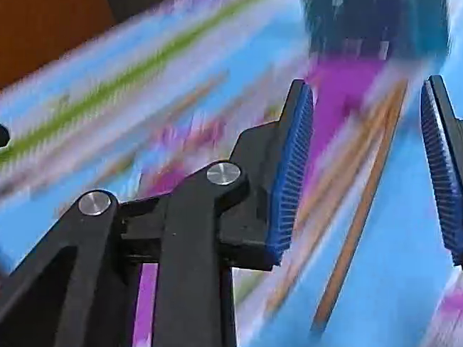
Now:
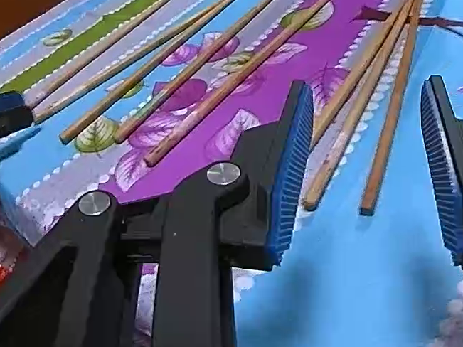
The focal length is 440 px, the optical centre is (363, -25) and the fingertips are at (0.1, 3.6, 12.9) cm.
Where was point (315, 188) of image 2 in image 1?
[277, 299]
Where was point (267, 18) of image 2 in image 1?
[254, 106]
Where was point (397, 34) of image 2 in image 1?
[373, 138]
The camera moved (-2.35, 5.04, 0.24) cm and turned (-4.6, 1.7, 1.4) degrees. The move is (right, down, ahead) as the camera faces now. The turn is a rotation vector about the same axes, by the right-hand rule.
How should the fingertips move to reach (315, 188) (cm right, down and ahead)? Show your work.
In image 1: (277, 299)
Lens distortion: too large to triangulate
Depth by eye: about 18.2 cm
Right of the camera: about -2.2 cm
Down from the camera: about 9.7 cm
Offset = (right, down, depth) - fingertips = (-2.2, 9.7, 18.2) - (0.1, 3.6, 12.9) = (-2.3, 6.1, 5.3) cm
Between the fingers? no
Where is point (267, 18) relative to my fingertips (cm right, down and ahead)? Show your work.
In image 1: (254, 106)
Lens distortion: too large to triangulate
Depth by eye: about 36.8 cm
Right of the camera: about -8.2 cm
Down from the camera: about 3.7 cm
Offset = (right, down, depth) - fingertips = (-8.2, 3.7, 36.8) - (0.1, 3.6, 12.9) = (-8.3, 0.1, 23.9) cm
Between the fingers? no
